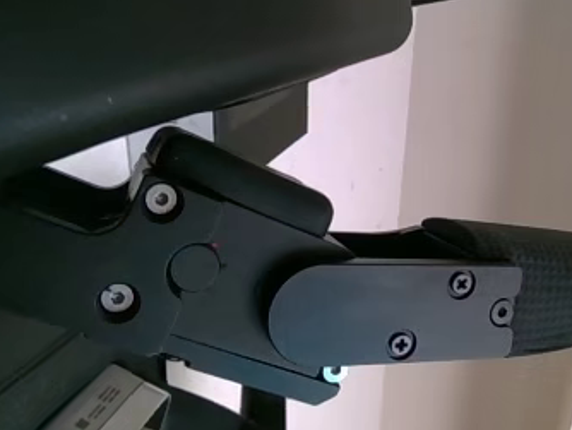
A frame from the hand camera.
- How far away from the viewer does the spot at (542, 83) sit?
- The camera is 41.8 cm from the spot at (542, 83).
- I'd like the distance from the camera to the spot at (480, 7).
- I'd say 41.5 cm.
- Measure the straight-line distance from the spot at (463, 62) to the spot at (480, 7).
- approx 3.7 cm
